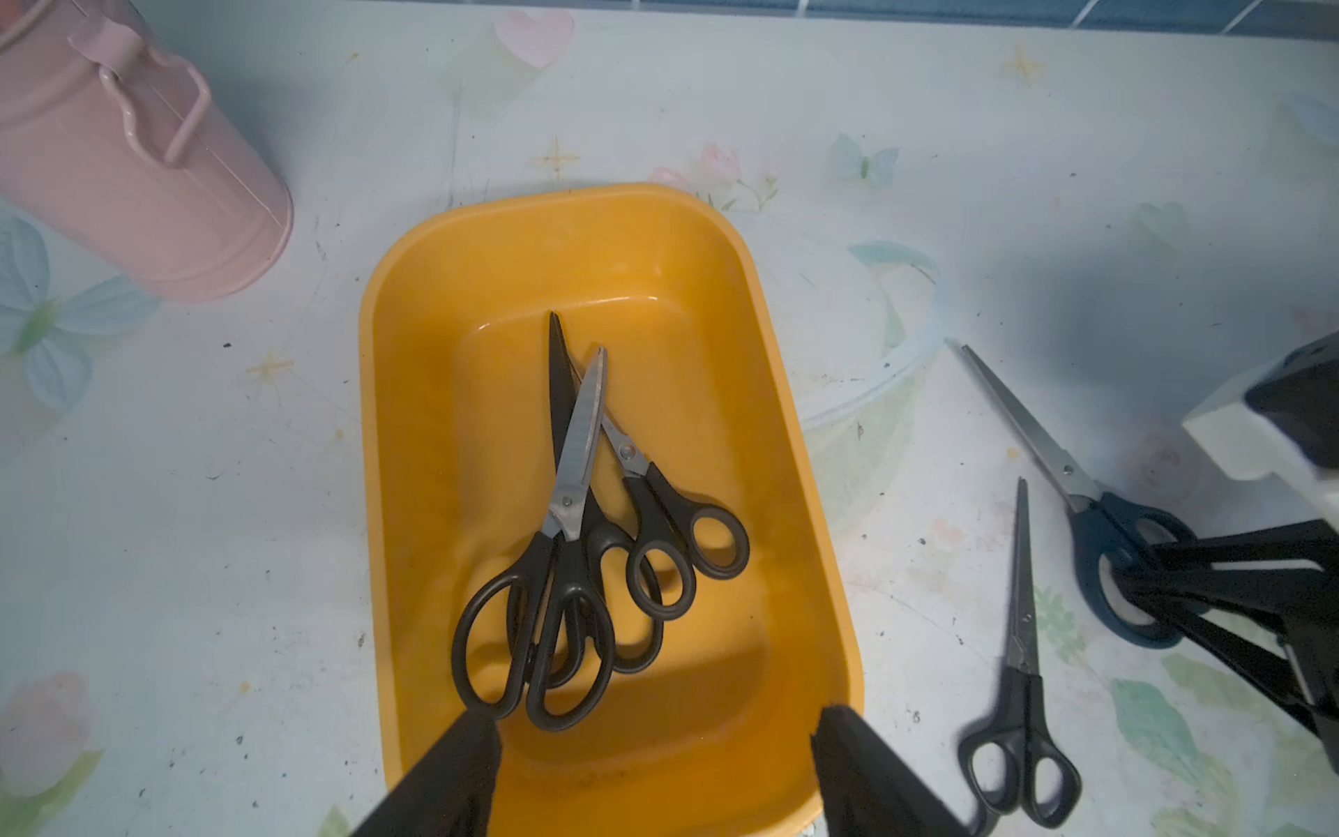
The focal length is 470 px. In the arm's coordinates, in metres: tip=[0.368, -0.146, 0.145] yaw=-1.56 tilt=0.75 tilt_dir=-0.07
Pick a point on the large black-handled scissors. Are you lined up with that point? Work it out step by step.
Large black-handled scissors: at (1104, 518)
Spot straight below the gripper: (635, 633)
Error right in the picture ≈ 0.239 m
Error up in the picture ≈ 0.050 m
Picture right, in the arm's axes = (cos(yaw), sin(yaw)) = (cos(-1.56), sin(-1.56)) = (0.011, -1.000)
Picture up, in the arm's axes = (-sin(yaw), cos(yaw)) = (1.000, 0.011)
Move = error right * picture right + error up * picture up = 0.239 * (0.011, -1.000) + 0.050 * (1.000, 0.011) = (0.053, -0.238) m
New position = tip + move = (0.368, -0.146) + (0.053, -0.238) = (0.421, -0.384) m
Length of the move = sqrt(0.053^2 + (-0.238)^2) = 0.244 m
Lined up (within 0.02 m)? 0.244 >= 0.02, so no
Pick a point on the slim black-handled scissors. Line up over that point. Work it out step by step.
Slim black-handled scissors: at (1015, 730)
Spot straight below the gripper: (635, 633)
Error right in the picture ≈ 0.180 m
Error up in the picture ≈ -0.042 m
Picture right, in the arm's axes = (cos(yaw), sin(yaw)) = (cos(-1.56), sin(-1.56)) = (0.011, -1.000)
Picture up, in the arm's axes = (-sin(yaw), cos(yaw)) = (1.000, 0.011)
Move = error right * picture right + error up * picture up = 0.180 * (0.011, -1.000) + (-0.042) * (1.000, 0.011) = (-0.040, -0.180) m
New position = tip + move = (0.368, -0.146) + (-0.040, -0.180) = (0.328, -0.326) m
Length of the move = sqrt((-0.040)^2 + (-0.180)^2) = 0.184 m
Lined up already (within 0.02 m)? 0.184 >= 0.02, so no
